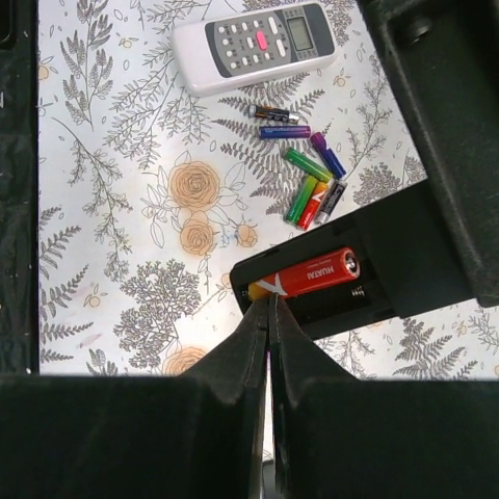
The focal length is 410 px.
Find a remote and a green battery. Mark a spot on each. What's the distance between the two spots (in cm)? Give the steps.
Remote: pixel (225, 54), depth ≈ 31.6 cm
Green battery: pixel (294, 156), depth ≈ 33.7 cm
Difference across the image ≈ 9.3 cm
Depth difference = 33.7 - 31.6 = 2.1 cm
Total distance = √(difference across the image² + depth difference²) = √(9.3² + 2.1²) = 9.5 cm
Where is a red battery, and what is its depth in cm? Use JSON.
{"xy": [338, 267], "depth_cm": 12.8}
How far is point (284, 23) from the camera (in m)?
0.33
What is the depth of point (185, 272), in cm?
32.1
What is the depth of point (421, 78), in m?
0.10
